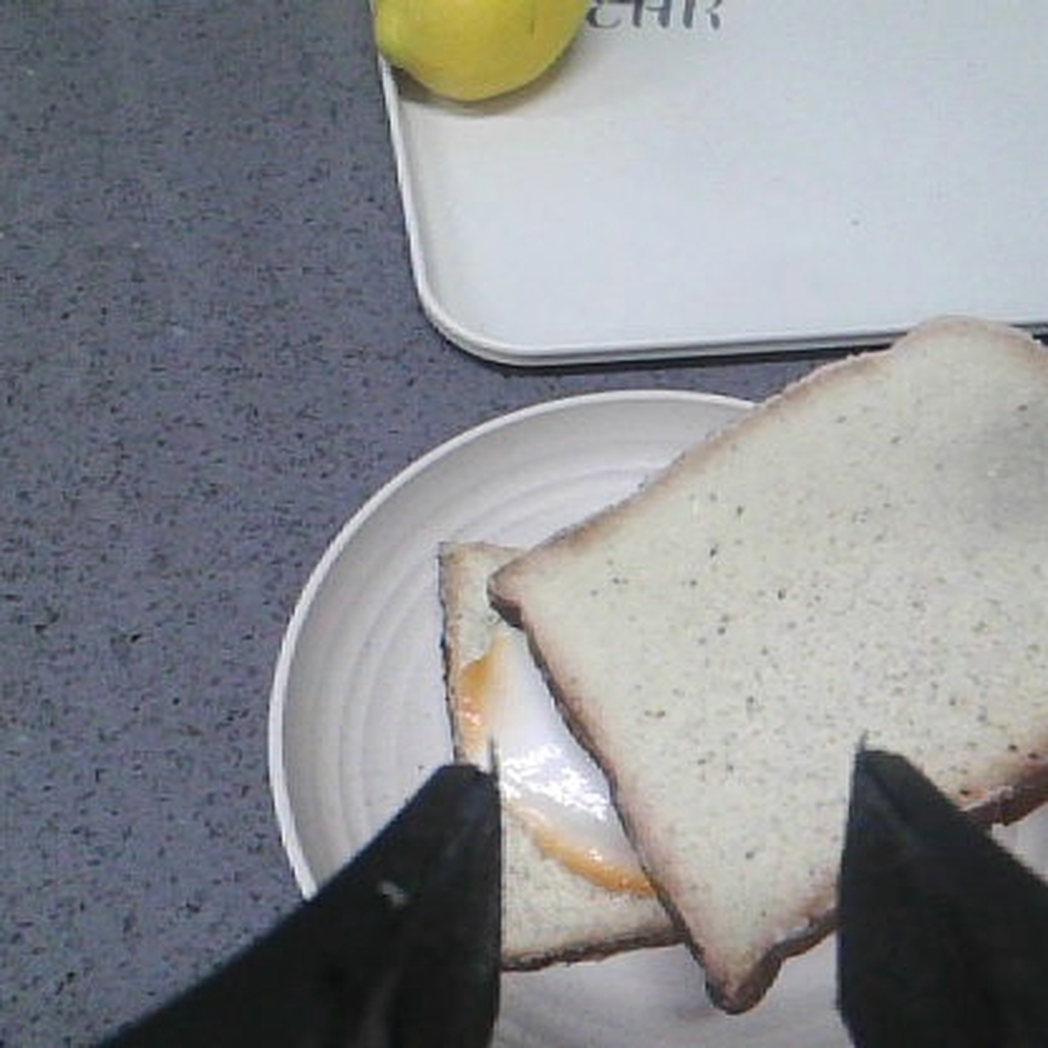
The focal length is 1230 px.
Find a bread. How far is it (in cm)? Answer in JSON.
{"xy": [920, 560], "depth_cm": 26.4}
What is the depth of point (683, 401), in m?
0.349
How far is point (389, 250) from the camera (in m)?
0.406
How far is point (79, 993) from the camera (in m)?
0.264
